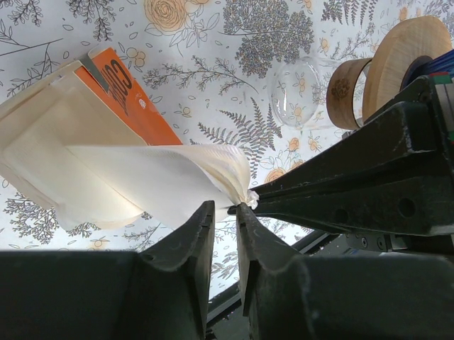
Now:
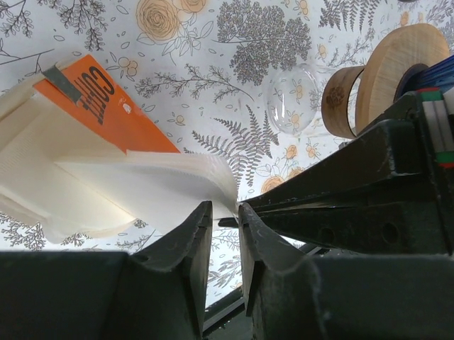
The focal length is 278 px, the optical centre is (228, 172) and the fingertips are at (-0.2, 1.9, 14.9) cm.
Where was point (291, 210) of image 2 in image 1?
[303, 194]
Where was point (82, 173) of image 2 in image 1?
[93, 162]
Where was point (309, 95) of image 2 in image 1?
[312, 88]
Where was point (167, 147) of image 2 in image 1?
[175, 138]
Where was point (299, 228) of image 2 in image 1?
[311, 211]
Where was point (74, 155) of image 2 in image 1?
[89, 143]
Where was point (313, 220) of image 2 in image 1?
[326, 202]
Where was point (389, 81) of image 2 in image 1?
[395, 72]
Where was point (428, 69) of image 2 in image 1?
[432, 61]
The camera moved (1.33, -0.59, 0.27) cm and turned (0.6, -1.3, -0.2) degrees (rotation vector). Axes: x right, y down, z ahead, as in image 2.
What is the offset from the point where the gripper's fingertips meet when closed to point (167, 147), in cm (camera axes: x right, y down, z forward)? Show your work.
Match in image 1: (175, 138)
Lens distortion: small
With the camera's turn undone = (175, 138) rotated by (-0.6, 1.3, 0.2) degrees = (182, 141)
Disparity in x = 182 - 167 = 15 px
Pixels from centre = 182 - 228 = -46 px
Depth = (focal length · move right - pixels from centre · move ahead) / disparity = (278 · 1.33 - (-46) · 0.27) / 15 = (369.74 - (-12.42)) / 15 = 382.16 / 15 = 25.5 cm
Right of the camera = (x - centre x) · depth / focal length = (167 - 228) · 25.5 / 278 = -5.6 cm
Down from the camera = (y - centre y) · depth / focal length = (147 - 172) · 25.5 / 278 = -2.3 cm
From the fingertips = (right, down, depth) - fingertips = (-5.6, -2.3, 25.5) - (-0.2, 1.9, 14.9) = (-5.4, -4.2, 10.6) cm
If I closed now, would that point be between the fingertips? no
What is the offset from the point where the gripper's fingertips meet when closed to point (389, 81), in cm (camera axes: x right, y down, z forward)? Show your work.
Match in image 1: (395, 72)
Lens distortion: too large to triangulate
Estimated depth ≈ 20.5 cm
Right of the camera ≈ 12.1 cm
Down from the camera ≈ -6.9 cm
From the fingertips = (right, down, depth) - fingertips = (12.1, -6.9, 20.5) - (-0.2, 1.9, 14.9) = (12.3, -8.8, 5.6) cm
If I closed now, would that point be between the fingertips? no
